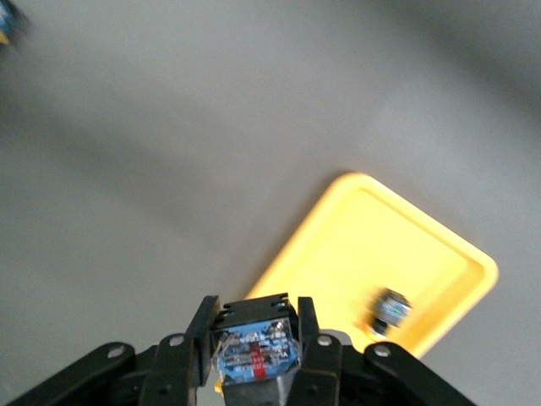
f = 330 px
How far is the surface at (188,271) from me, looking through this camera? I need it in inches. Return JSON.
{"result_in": 20}
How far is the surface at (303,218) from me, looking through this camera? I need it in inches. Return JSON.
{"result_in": 18}
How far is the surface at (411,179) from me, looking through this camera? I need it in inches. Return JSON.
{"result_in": 17}
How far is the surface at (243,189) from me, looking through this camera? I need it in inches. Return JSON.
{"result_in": 18}
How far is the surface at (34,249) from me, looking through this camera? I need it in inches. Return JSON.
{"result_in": 20}
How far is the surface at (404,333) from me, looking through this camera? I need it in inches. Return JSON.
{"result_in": 20}
